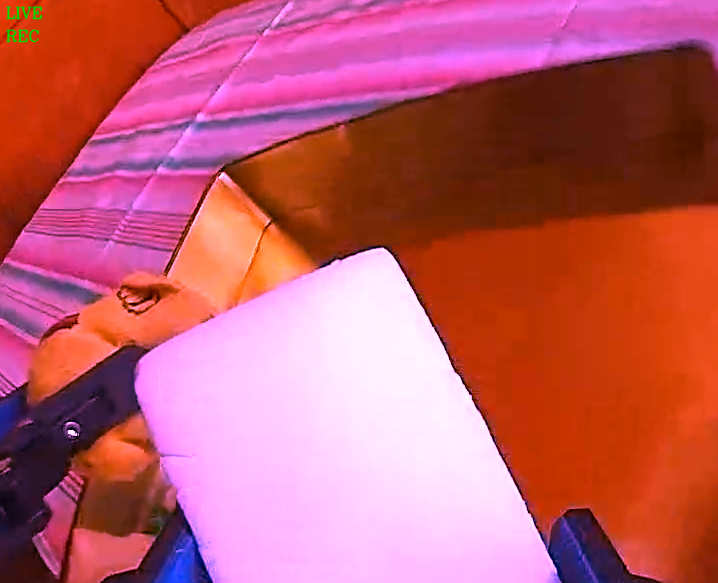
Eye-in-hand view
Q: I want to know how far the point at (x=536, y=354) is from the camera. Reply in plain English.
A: The distance from the camera to the point at (x=536, y=354) is 23.5 centimeters.
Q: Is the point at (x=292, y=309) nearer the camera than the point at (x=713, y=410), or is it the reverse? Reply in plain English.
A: Of the point at (x=292, y=309) and the point at (x=713, y=410), the one in front from the camera's view is the point at (x=292, y=309).
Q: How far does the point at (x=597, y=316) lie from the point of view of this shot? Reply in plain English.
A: By my estimate, the point at (x=597, y=316) is 22.9 centimeters from the camera.
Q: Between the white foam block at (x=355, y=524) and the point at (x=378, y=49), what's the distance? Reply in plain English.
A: The distance from the white foam block at (x=355, y=524) to the point at (x=378, y=49) is 39.6 centimeters.
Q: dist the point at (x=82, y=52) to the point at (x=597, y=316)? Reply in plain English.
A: Straight-line distance, the point at (x=82, y=52) to the point at (x=597, y=316): 81.3 centimeters.
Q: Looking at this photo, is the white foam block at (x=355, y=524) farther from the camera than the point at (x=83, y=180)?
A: No
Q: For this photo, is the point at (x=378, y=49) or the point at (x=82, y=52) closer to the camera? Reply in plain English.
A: Checking the point at (x=378, y=49) against the point at (x=82, y=52), the one with less depth is the point at (x=378, y=49).
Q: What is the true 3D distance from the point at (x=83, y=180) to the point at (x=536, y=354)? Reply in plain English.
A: The point at (x=83, y=180) and the point at (x=536, y=354) are 55.6 centimeters apart.
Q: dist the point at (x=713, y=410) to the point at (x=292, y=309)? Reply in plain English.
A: The real-world distance between the point at (x=713, y=410) and the point at (x=292, y=309) is approximately 15.3 centimeters.
